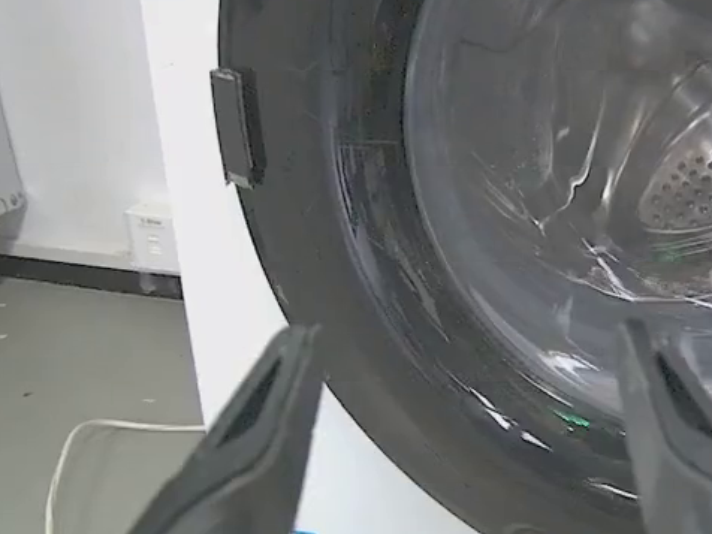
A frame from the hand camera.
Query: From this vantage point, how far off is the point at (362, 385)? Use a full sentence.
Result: The camera is separated from the point at (362, 385) by 43.9 cm.
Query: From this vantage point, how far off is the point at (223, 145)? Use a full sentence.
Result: The camera is separated from the point at (223, 145) by 40.3 cm.
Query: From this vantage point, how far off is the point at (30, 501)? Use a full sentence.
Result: The camera is separated from the point at (30, 501) by 84.8 cm.
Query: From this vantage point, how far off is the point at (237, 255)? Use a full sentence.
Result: The camera is separated from the point at (237, 255) by 47.4 cm.
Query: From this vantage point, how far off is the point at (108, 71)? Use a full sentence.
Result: The camera is separated from the point at (108, 71) by 111.3 cm.
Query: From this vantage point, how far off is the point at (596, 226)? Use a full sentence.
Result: The camera is separated from the point at (596, 226) by 43.7 cm.
